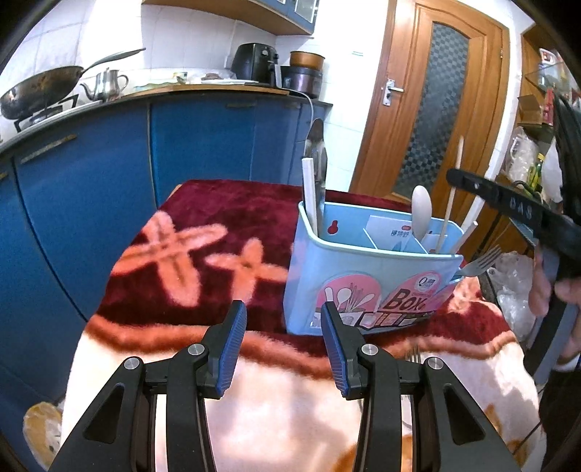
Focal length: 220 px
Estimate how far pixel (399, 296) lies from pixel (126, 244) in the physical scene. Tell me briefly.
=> Somewhere around 68.1 cm.
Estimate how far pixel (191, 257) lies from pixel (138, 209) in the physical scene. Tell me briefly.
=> Somewhere around 44.0 cm.
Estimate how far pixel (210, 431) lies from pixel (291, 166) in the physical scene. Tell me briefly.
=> Somewhere around 131.2 cm.
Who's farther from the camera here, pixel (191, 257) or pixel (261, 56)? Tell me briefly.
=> I think pixel (261, 56).
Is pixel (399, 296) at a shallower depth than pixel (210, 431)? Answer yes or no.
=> no
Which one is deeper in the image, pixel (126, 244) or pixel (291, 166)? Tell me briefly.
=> Pixel (291, 166), by depth.
